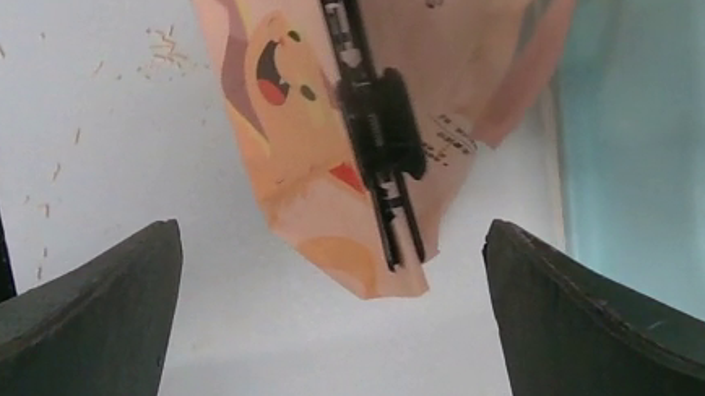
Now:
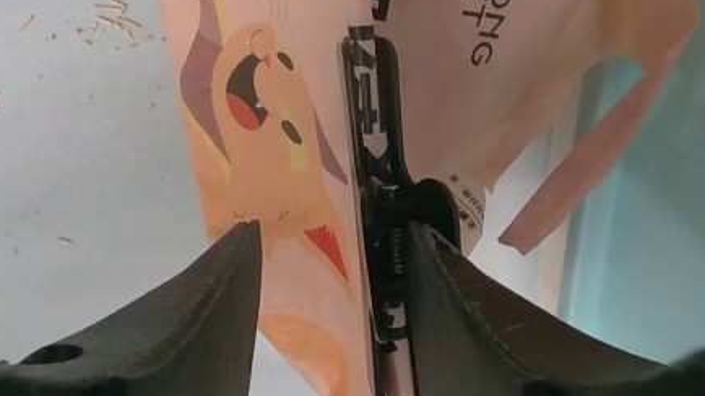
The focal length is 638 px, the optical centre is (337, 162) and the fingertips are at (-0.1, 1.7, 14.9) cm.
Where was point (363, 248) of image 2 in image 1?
[354, 142]
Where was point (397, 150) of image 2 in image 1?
[369, 61]
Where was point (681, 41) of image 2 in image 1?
out of view
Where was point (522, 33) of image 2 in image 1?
out of view
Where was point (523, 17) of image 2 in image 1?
out of view
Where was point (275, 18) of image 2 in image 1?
[282, 5]
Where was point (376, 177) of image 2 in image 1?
[354, 82]
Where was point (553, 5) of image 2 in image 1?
out of view
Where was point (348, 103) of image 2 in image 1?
[328, 35]
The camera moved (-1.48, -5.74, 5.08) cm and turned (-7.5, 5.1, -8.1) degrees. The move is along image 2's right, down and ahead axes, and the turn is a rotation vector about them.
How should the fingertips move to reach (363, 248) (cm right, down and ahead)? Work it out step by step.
Match in image 1: (354, 142)
Lens distortion: small
Corrected for the turn = (354, 142) rotated by (7.5, -5.1, 8.1) degrees = (306, 56)
Parallax in y = 56 - 248 = -192 px
Pixels from centre = 56 - 162 = -106 px
Depth = (focal length * move down - pixels from centre * move ahead) / parallax = (638 * (-5.74) - (-106) * 5.08) / (-192) = (-3662.12 - (-538.48)) / (-192) = -3123.64 / (-192) = 16.3 cm
Right of the camera = (x - centre x) * depth / focal length = (363 - 337) * 16.3 / 638 = 0.7 cm
Down from the camera = (y - centre y) * depth / focal length = (248 - 162) * 16.3 / 638 = 2.2 cm
Offset = (right, down, depth) - fingertips = (0.7, 2.2, 16.3) - (-0.1, 1.7, 14.9) = (0.8, 0.5, 1.4) cm
Between the fingers? maybe
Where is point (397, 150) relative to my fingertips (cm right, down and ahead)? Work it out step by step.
Match in image 1: (369, 61)
Lens distortion: small
Corrected for the turn = (369, 61) rotated by (7.5, -5.1, 8.1) degrees = (333, -25)
Parallax in y = -25 - 150 = -175 px
Pixels from centre = -25 - 162 = -187 px
Depth = (focal length * move down - pixels from centre * move ahead) / parallax = (638 * (-5.74) - (-187) * 5.08) / (-175) = (-3662.12 - (-949.96)) / (-175) = -2712.16 / (-175) = 15.5 cm
Right of the camera = (x - centre x) * depth / focal length = (397 - 337) * 15.5 / 638 = 1.5 cm
Down from the camera = (y - centre y) * depth / focal length = (150 - 162) * 15.5 / 638 = -0.3 cm
Offset = (right, down, depth) - fingertips = (1.5, -0.3, 15.5) - (-0.1, 1.7, 14.9) = (1.6, -2.0, 0.6) cm
Between the fingers? no
